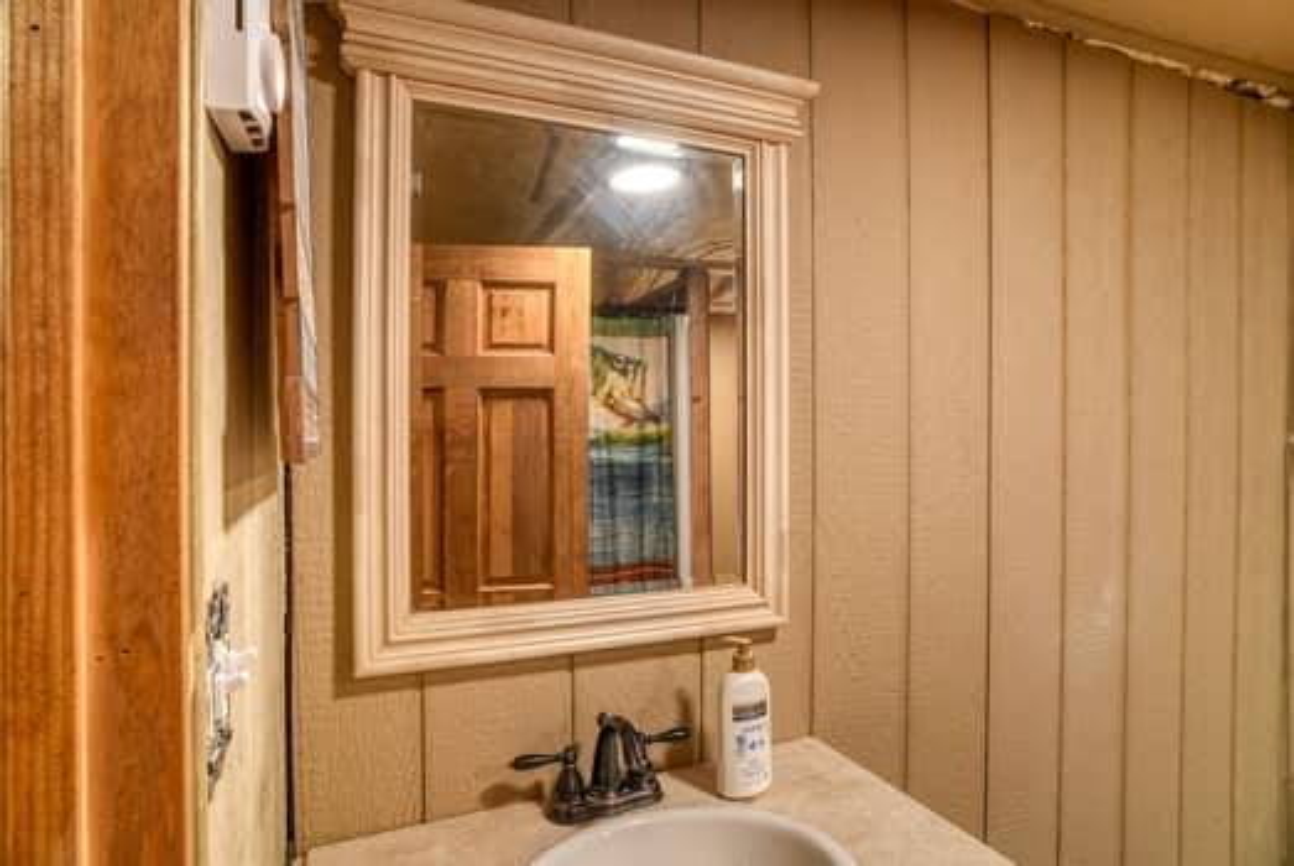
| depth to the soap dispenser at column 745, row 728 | 114cm |
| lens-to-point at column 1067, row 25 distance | 148cm |
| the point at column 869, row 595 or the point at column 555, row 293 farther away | the point at column 869, row 595 |
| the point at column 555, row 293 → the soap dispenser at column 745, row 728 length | 59cm |
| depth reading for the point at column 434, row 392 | 110cm |
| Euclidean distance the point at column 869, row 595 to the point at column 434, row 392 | 70cm |
